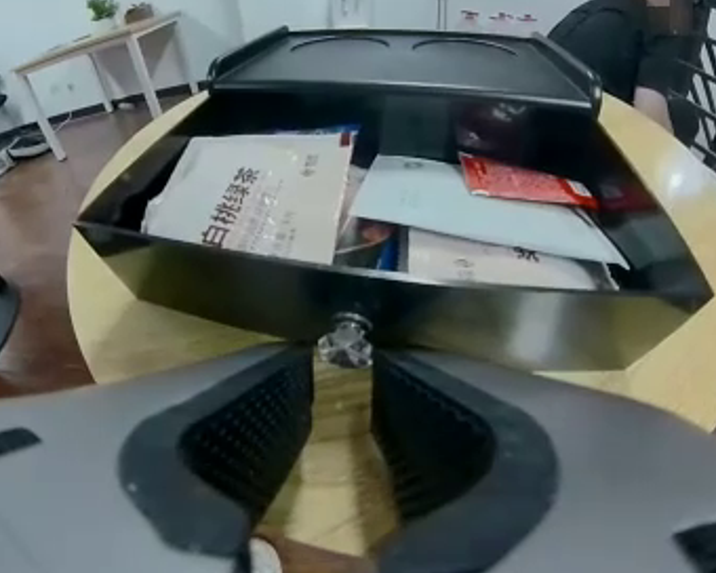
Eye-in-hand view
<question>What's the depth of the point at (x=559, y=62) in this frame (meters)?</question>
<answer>about 0.150 meters</answer>
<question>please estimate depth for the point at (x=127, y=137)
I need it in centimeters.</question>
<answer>about 176.1 centimeters</answer>
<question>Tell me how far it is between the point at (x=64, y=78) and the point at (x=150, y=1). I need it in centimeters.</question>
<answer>about 118.1 centimeters</answer>
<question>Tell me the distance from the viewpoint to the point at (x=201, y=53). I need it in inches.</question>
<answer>about 77.9 inches</answer>
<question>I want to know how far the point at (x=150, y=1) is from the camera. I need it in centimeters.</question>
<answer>about 152.5 centimeters</answer>
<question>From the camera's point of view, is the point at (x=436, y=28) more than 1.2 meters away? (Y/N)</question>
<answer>Y</answer>
